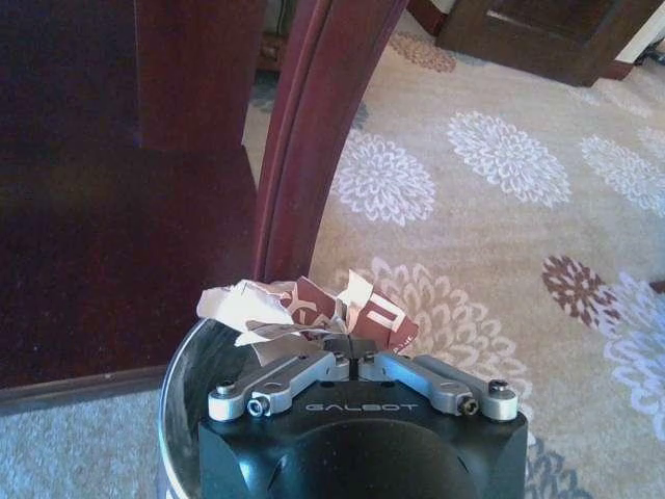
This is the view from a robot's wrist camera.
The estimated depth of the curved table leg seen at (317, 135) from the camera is three hundred seventy-four millimetres.
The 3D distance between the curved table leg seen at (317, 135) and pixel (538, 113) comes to one thousand five hundred three millimetres.
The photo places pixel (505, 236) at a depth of one thousand seven millimetres.
